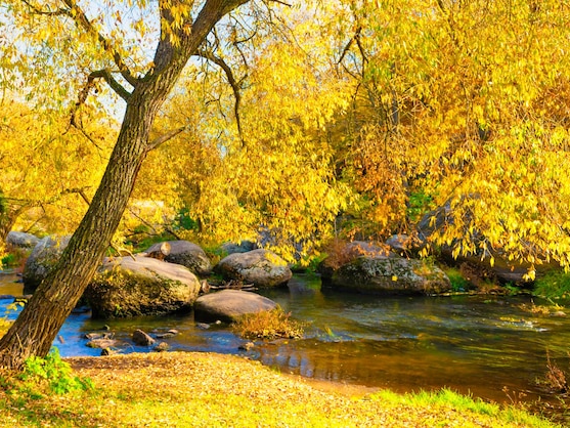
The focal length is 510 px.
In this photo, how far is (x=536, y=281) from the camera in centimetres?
2147

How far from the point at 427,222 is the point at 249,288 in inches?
350

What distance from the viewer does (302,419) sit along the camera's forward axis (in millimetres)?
7247

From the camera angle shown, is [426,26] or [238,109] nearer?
[426,26]

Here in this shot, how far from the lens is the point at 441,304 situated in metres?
19.4

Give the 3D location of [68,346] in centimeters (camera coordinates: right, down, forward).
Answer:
(-565, 345, 1336)

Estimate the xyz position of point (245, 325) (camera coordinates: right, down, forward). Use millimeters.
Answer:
(-1170, 3256, 15051)

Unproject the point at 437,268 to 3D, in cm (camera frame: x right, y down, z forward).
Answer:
(661, 237, 2227)

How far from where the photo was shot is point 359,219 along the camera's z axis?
106 ft

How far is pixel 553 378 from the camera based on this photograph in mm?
10141

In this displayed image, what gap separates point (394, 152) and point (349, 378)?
5111 millimetres

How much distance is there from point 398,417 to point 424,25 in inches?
226

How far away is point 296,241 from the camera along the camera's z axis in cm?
1155

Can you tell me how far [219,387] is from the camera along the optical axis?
29.1ft

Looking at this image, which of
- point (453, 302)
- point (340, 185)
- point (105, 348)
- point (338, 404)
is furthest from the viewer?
point (453, 302)

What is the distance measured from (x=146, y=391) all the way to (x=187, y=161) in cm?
2217

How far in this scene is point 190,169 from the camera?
29.7 m

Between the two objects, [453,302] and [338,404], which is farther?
[453,302]

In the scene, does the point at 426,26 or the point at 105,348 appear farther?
the point at 105,348

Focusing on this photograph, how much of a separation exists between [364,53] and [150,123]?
4093 millimetres

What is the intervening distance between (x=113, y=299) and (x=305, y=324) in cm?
630

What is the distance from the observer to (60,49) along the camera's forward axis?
8.49 metres

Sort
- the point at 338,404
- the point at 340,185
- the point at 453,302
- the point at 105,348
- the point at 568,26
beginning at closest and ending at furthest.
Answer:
the point at 568,26
the point at 338,404
the point at 340,185
the point at 105,348
the point at 453,302
